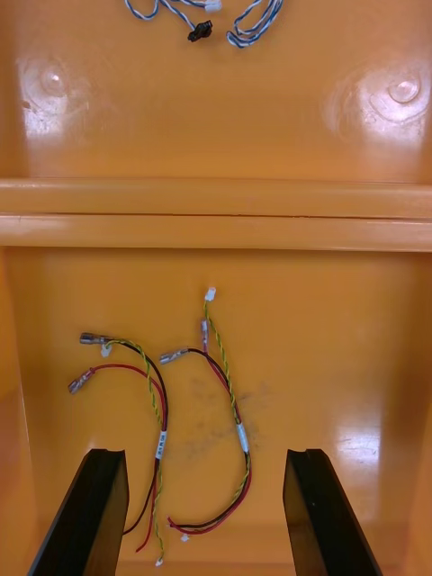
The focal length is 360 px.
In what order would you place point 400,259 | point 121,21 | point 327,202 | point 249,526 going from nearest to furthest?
point 327,202, point 121,21, point 400,259, point 249,526

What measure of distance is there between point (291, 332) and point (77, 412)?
165 millimetres

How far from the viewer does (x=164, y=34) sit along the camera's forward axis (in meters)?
0.201

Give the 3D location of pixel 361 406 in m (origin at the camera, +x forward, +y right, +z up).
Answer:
(0.259, 0.112, -0.087)

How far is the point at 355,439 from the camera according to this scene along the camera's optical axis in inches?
10.46

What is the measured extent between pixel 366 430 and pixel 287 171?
0.197 metres

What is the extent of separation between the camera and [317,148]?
21.7 cm

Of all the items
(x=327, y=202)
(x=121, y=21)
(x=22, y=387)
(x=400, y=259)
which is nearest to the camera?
(x=327, y=202)

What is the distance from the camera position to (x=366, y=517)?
283 mm

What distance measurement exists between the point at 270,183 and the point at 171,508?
10.11 inches

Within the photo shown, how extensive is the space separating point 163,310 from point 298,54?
176mm

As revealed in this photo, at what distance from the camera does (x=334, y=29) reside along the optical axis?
201 mm

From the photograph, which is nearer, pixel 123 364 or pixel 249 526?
pixel 123 364

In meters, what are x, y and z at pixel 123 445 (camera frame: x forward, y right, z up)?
(0.265, -0.063, -0.118)

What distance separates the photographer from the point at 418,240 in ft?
0.548

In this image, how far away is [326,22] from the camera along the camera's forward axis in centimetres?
20.0

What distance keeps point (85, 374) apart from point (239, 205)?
0.543 feet

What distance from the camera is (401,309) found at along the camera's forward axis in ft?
0.793

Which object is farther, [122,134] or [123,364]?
[123,364]

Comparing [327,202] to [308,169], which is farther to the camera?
[308,169]

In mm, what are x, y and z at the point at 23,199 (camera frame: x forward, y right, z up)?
(162, -85, 41)

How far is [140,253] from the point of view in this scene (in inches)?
9.11

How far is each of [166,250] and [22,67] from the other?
135 millimetres
